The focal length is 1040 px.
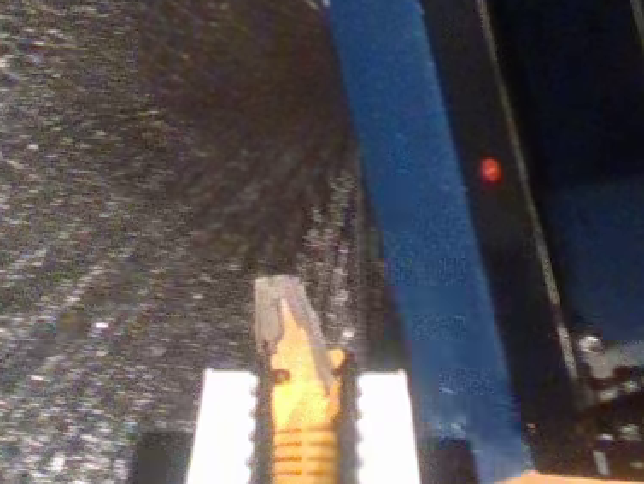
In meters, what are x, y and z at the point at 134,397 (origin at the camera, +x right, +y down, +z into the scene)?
(-0.068, 0.056, 0.381)

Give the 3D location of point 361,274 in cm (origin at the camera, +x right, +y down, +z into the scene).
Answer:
(1.6, 1.4, 43.5)

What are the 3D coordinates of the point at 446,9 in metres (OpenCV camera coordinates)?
(0.062, -0.115, 0.511)

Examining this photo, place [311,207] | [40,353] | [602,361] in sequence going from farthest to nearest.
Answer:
[602,361] > [311,207] > [40,353]

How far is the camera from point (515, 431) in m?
0.522

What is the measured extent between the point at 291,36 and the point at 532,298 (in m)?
0.173

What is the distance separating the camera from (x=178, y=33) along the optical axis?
41.0cm

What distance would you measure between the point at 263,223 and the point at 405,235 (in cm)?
10.7

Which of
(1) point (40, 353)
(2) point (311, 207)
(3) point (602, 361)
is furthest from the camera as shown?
(3) point (602, 361)

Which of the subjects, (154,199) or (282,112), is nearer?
(154,199)

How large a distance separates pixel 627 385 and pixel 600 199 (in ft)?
0.306

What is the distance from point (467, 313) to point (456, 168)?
7.2 cm

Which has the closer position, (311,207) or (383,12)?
(311,207)

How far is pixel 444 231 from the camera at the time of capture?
0.515 m

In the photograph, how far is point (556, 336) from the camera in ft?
1.626

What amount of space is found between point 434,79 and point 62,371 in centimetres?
24.8

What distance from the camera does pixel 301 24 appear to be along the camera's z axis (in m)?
0.441

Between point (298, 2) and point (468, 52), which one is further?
point (468, 52)

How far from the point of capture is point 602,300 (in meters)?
0.497

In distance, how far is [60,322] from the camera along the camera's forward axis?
37.2 centimetres

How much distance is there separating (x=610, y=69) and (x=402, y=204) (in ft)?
0.389

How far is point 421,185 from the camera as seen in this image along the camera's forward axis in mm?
511

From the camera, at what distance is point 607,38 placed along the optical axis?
439 millimetres
